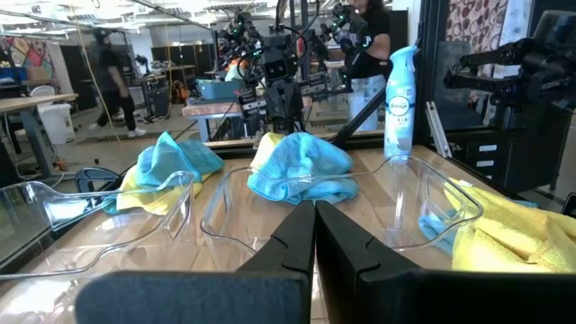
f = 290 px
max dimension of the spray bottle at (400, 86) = 220 millimeters.
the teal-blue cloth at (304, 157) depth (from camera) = 570 millimeters.
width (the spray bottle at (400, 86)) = 56 millimeters.
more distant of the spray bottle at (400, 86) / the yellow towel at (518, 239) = The spray bottle.
